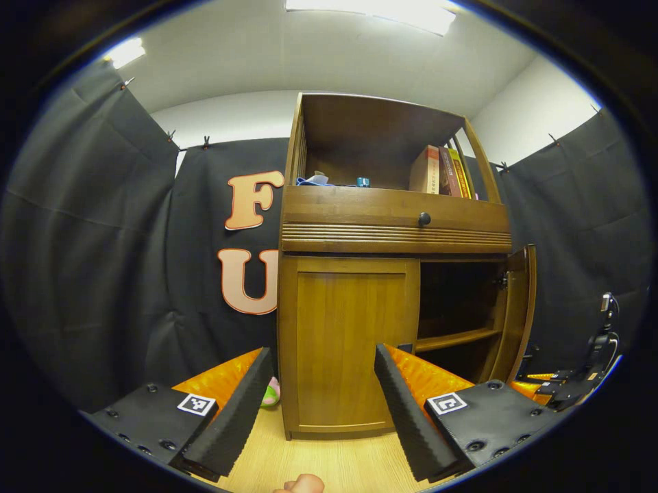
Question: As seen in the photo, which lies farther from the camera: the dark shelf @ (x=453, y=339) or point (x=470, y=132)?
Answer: Point (x=470, y=132)

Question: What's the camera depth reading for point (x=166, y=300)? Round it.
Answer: Roughly 74 cm

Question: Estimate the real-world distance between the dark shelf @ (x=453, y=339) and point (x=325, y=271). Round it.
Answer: Roughly 41 cm

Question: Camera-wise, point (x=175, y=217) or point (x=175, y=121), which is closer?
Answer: Point (x=175, y=217)

